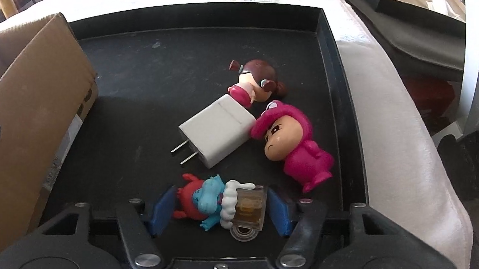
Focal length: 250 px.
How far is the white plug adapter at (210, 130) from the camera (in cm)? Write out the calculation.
True size ~ 3.7 cm
Edges: (197, 113), (228, 154)
Apparent size = sqrt((228 - 197)**2 + (154 - 113)**2) = 51 px
Distance from the camera = focal length * true size / apparent size = 250 * 3.7 / 51 = 18.1 cm
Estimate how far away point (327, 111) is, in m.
0.189
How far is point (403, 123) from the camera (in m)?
0.171
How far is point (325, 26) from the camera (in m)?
0.212
